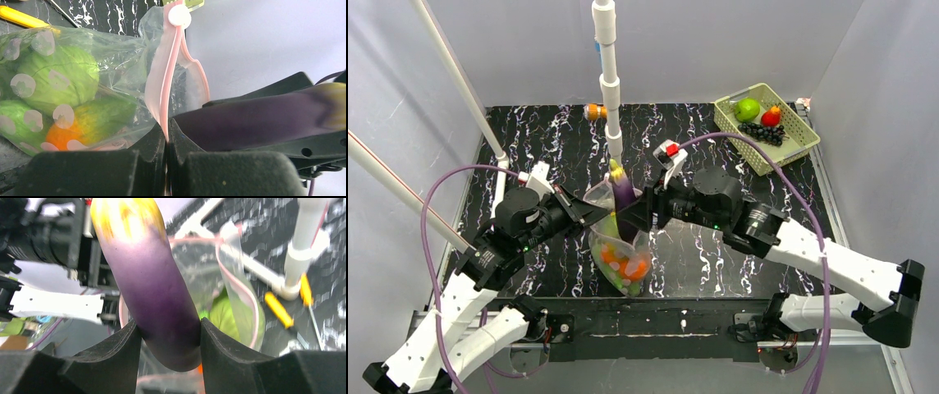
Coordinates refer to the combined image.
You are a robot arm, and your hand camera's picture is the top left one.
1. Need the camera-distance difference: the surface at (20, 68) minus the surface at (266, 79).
roughly -0.483 m
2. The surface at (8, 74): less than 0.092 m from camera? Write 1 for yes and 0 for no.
0
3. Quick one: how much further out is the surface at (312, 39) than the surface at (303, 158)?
roughly 0.453 m
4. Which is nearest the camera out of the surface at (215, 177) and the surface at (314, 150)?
the surface at (215, 177)
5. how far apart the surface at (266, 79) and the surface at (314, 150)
roughly 0.617 m
